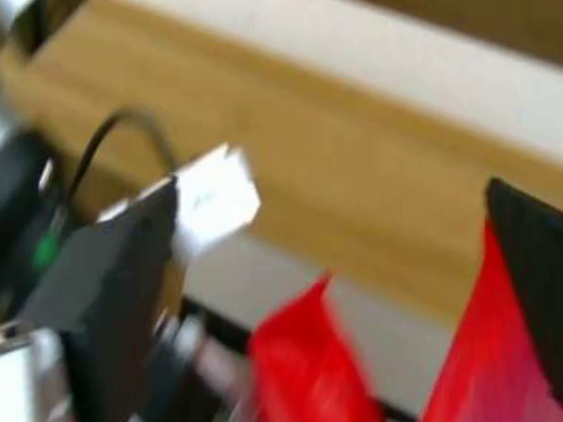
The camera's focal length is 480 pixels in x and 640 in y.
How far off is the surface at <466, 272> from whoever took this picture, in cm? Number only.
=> 26.6
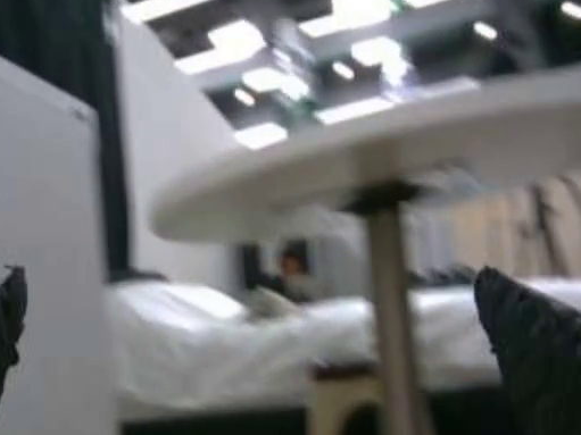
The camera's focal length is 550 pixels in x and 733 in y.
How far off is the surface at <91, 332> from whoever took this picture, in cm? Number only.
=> 123.7
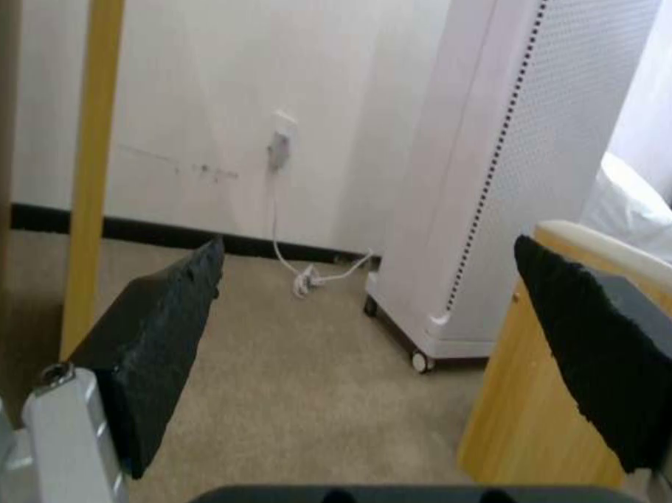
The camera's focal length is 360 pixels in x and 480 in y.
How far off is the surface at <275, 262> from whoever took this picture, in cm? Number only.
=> 126.6
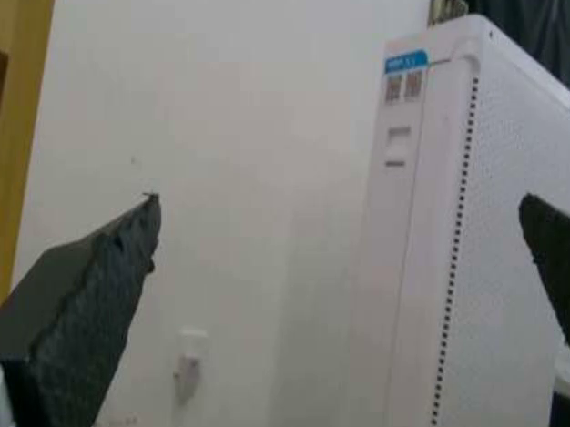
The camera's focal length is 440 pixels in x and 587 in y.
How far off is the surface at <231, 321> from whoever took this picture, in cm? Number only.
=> 128.8
